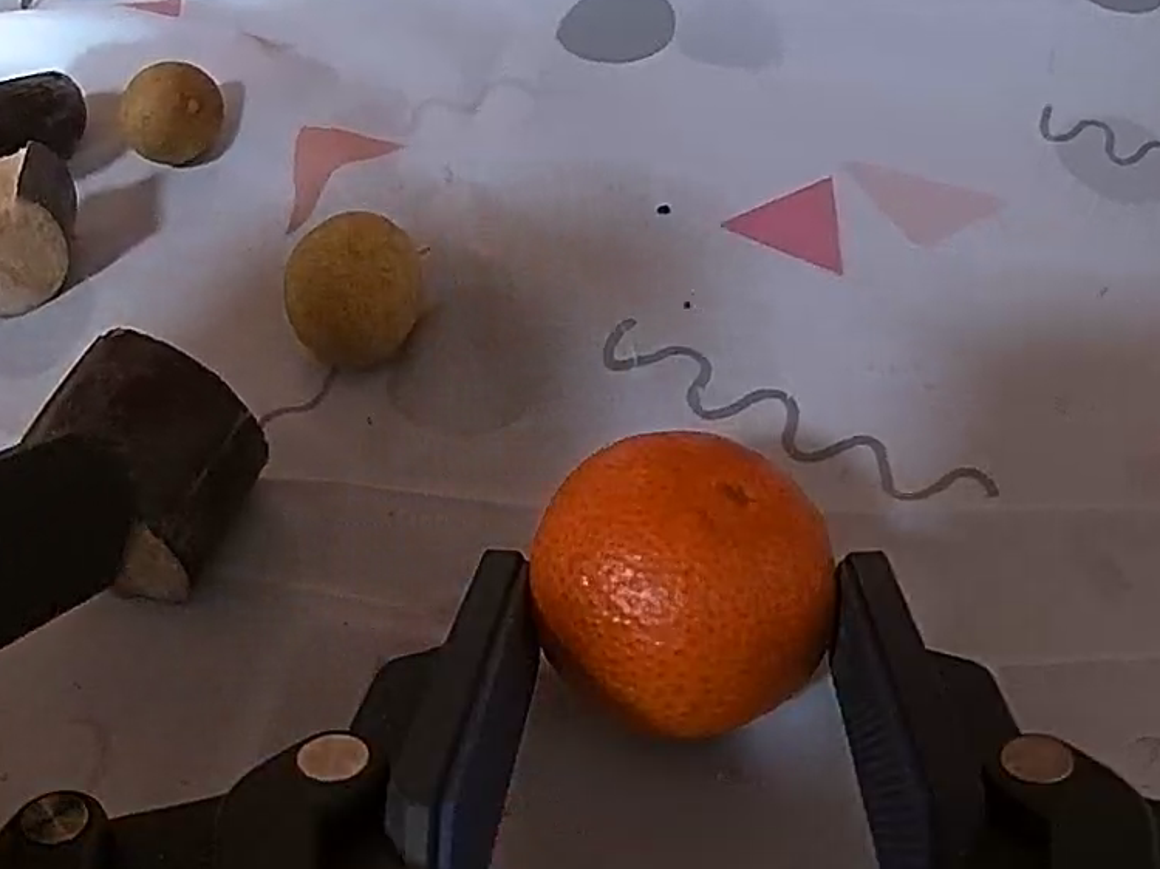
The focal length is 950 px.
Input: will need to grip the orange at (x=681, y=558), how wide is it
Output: Roughly 1.5 inches
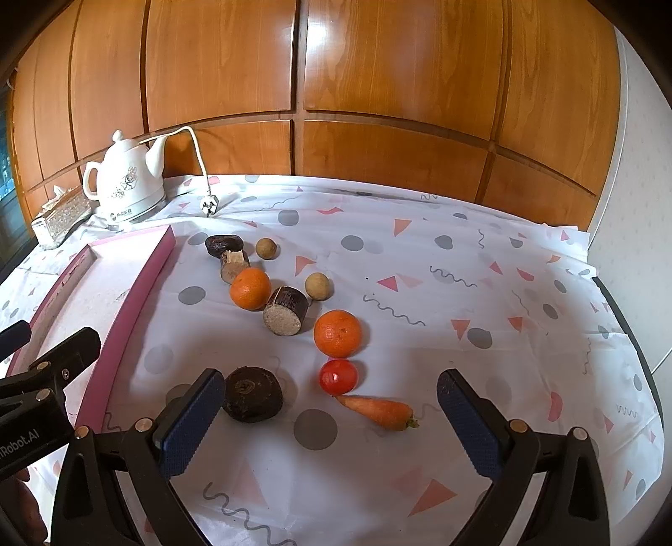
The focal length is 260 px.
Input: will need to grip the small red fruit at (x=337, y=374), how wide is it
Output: Roughly 1.1 inches
